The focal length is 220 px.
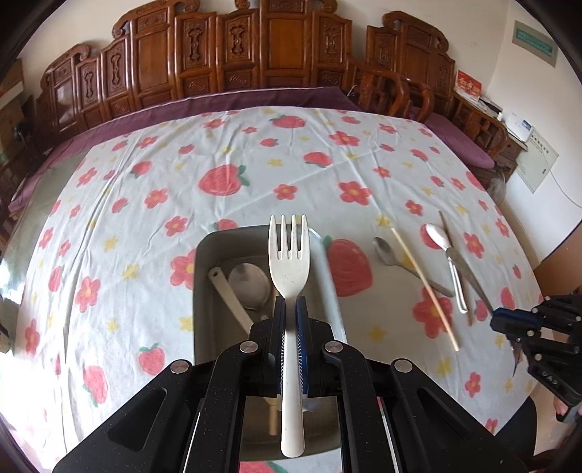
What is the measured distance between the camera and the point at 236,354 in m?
0.072

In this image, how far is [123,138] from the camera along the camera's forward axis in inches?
17.01

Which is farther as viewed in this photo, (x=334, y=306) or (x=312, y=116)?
(x=312, y=116)

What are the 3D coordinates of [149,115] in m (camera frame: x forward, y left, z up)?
(0.759, 0.661, 0.620)

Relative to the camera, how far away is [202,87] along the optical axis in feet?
2.861

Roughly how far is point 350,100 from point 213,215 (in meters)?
0.958

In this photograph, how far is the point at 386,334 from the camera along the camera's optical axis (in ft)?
0.711

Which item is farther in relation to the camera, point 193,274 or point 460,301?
point 460,301

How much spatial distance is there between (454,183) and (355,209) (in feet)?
0.995

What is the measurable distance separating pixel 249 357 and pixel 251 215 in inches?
9.48

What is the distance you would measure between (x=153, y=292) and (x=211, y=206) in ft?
0.471

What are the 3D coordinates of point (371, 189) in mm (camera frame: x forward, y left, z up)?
(345, -134, 96)

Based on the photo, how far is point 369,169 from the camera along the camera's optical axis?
0.377 meters

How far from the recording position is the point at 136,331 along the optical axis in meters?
0.196

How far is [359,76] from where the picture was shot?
0.805m

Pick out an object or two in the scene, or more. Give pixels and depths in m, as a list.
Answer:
- white fork (287,254): 0.134 m
- strawberry-print cloth (145,189): 0.318 m

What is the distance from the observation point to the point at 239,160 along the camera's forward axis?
36.5cm

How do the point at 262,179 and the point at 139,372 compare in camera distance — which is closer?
the point at 139,372
